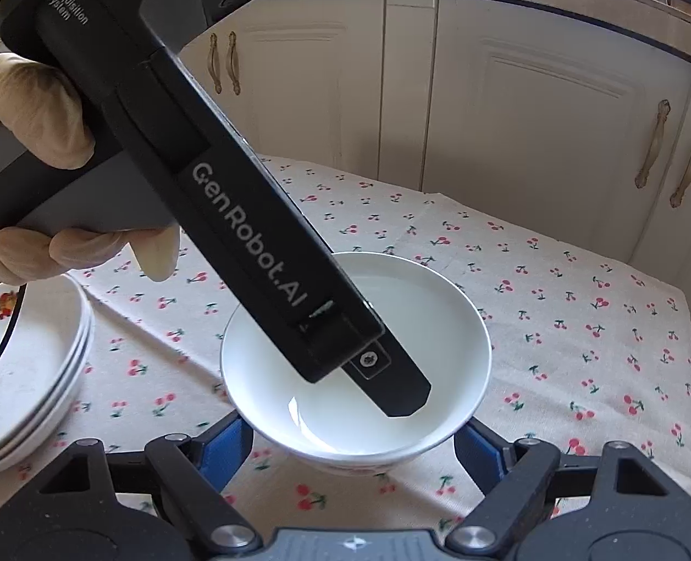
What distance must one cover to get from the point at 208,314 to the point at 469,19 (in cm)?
52.8

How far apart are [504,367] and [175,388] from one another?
0.686 ft

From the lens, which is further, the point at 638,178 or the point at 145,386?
the point at 638,178

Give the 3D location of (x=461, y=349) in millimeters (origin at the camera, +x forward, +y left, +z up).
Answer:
(154, -45, -27)

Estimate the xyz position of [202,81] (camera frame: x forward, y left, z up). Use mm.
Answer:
(825, 327, 466)

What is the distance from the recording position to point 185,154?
0.223 ft

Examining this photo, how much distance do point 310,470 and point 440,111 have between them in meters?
0.571

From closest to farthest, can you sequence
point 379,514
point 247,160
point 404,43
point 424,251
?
point 247,160 < point 379,514 < point 424,251 < point 404,43

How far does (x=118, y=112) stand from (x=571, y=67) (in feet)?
1.907

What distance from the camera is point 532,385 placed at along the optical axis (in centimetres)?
23.2

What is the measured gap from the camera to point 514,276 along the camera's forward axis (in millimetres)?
319

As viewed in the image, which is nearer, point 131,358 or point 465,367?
point 465,367

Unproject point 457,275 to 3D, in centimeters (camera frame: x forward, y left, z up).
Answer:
(32.0, -9.0, 0.5)

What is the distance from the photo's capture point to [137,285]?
0.319 m

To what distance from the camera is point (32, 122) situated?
0.078 m

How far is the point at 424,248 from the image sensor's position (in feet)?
1.143

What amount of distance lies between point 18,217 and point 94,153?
0.140 feet

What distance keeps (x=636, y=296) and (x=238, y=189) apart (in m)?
0.354

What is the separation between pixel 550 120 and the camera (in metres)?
0.508

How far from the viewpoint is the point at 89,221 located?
0.364 ft

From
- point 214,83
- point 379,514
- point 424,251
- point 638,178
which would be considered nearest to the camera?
point 379,514

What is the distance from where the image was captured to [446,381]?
15.3 centimetres

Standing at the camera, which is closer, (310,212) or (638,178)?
(310,212)
